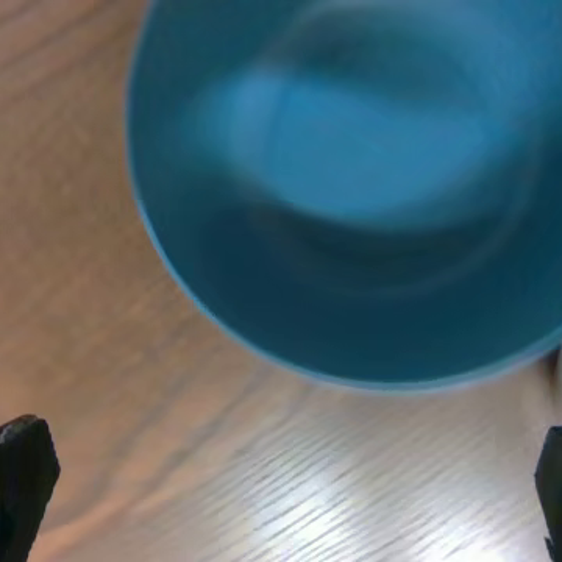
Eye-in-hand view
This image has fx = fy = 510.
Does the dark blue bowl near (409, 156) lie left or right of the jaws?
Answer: right
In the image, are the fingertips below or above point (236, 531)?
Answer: above
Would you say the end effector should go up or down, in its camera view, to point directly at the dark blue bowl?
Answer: up
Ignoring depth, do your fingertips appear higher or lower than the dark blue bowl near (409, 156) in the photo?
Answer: lower
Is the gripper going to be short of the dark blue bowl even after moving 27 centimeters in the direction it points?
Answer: no
